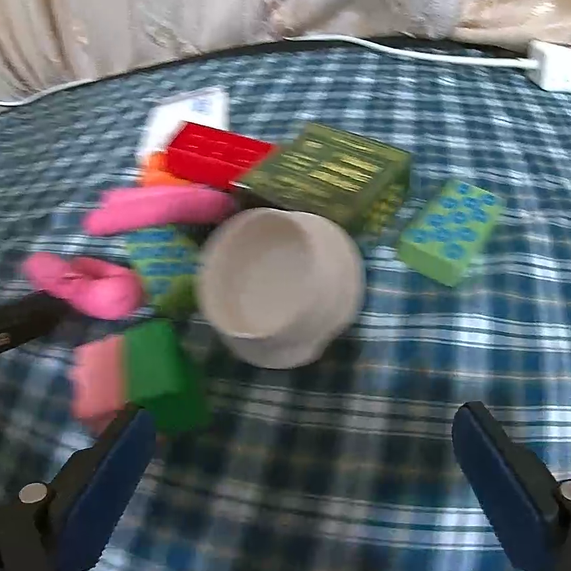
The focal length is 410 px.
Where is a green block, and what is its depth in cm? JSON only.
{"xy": [444, 238], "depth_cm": 17.3}
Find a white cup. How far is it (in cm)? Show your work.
Location: (279, 277)
Endpoints: (222, 339), (336, 225)
Apparent span = sqrt((336 - 222)^2 + (339 - 225)^2) = 161 px
True span: about 6.0 cm
Depth = focal length * true span / apparent span = 410 * 6.0 / 161 = 15.3 cm
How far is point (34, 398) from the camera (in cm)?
15.9
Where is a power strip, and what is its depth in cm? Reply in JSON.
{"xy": [566, 68], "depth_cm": 28.5}
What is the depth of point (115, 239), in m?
0.224
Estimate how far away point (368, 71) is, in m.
0.350
